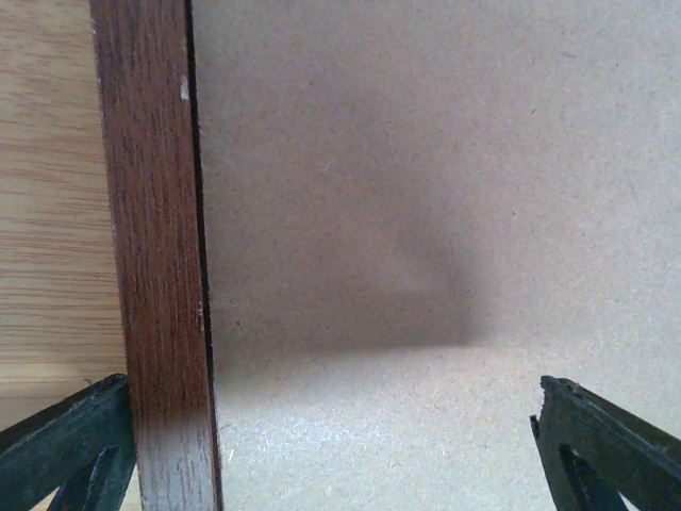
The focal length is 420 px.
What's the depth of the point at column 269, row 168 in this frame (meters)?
Around 0.093 m.
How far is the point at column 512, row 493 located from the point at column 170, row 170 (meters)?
It comes to 0.129 m.
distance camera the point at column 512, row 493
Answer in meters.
0.123 m from the camera.
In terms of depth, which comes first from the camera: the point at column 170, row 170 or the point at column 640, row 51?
The point at column 170, row 170, it seems.
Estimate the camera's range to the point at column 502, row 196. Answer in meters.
That's 0.106 m.
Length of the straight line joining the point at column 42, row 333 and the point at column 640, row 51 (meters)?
About 0.161 m.
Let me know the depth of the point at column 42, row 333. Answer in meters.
0.090 m from the camera.
